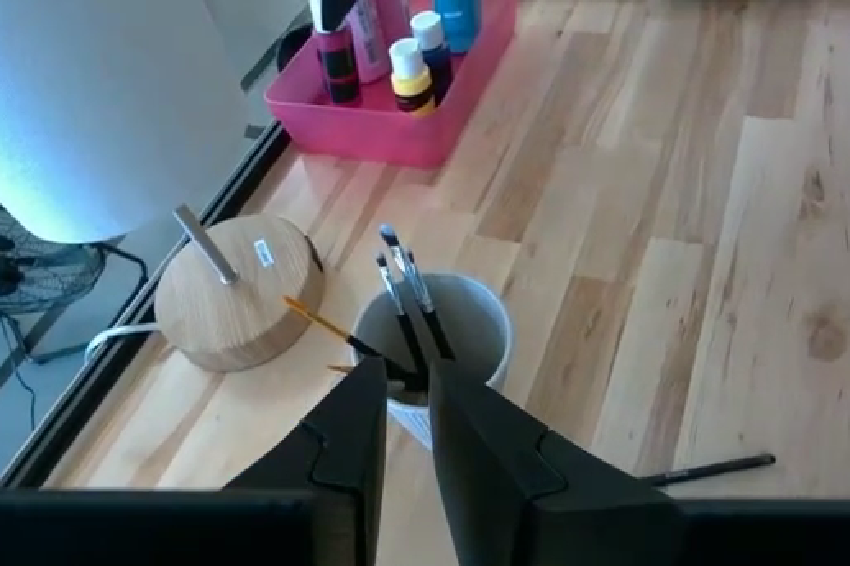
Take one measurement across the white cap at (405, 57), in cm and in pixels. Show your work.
Real size ≈ 3.3 cm
Edges: (399, 39), (412, 78)
Size in pixels = √((412 − 399)² + (78 − 39)²) = 41 px
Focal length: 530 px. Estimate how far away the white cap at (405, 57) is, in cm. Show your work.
Depth = focal length × real size / size in pixels = 530 × 3.3 / 41 = 42.7 cm
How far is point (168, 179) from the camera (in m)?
0.27
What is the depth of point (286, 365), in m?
0.41
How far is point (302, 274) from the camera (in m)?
0.42
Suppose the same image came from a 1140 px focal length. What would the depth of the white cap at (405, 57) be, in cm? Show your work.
Depth = focal length × real size / size in pixels = 1140 × 3.3 / 41 = 91.8 cm
